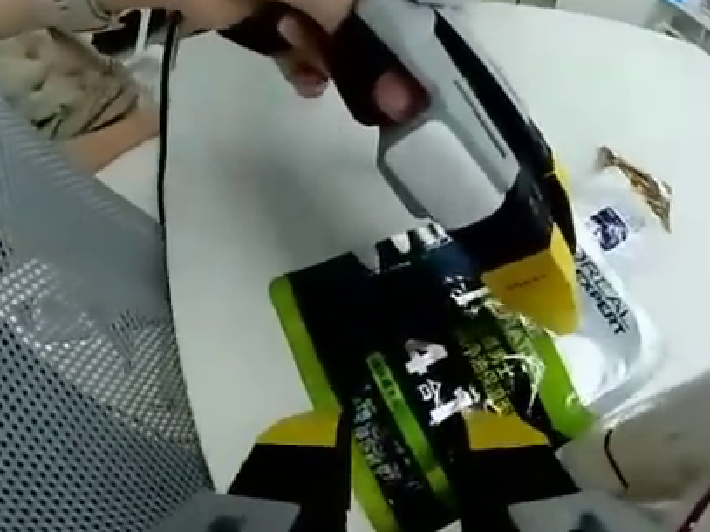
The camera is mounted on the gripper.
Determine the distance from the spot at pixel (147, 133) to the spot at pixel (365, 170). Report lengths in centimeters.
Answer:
roughly 47.4 centimeters
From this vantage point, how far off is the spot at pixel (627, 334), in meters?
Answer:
Its depth is about 0.135 meters.
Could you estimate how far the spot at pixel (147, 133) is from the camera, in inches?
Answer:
19.2 inches.
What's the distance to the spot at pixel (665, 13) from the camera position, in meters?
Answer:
About 1.277 meters from the camera.
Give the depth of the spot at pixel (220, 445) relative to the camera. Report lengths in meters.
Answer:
Maybe 0.119 meters.
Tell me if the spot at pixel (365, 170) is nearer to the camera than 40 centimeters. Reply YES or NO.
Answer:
YES.
